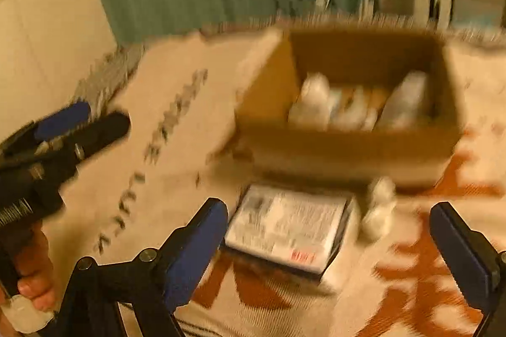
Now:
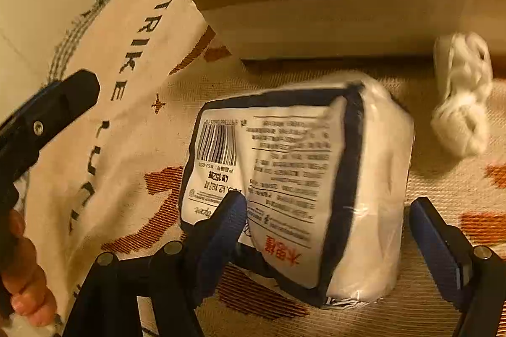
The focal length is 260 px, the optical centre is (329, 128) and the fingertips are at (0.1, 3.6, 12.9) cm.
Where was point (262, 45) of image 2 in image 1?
[280, 168]
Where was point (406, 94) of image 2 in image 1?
[358, 201]
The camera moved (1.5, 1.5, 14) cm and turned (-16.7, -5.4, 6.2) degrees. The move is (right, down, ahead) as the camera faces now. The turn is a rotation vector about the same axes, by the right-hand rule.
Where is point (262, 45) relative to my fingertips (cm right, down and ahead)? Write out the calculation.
Match in image 1: (280, 168)
Lens distortion: too large to triangulate
Estimated depth ≈ 14.6 cm
Right of the camera ≈ -4.0 cm
Down from the camera ≈ -5.0 cm
Offset = (right, down, depth) - fingertips = (-4.0, -5.0, 14.6) - (0.1, 3.6, 12.9) = (-4.1, -8.6, 1.7) cm
Between the fingers? no
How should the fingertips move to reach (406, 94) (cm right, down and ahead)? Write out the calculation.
Match in image 1: (358, 201)
Lens distortion: too large to triangulate
Estimated depth ≈ 14.0 cm
Right of the camera ≈ 4.3 cm
Down from the camera ≈ -1.9 cm
Offset = (right, down, depth) - fingertips = (4.3, -1.9, 14.0) - (0.1, 3.6, 12.9) = (4.2, -5.5, 1.1) cm
Between the fingers? no
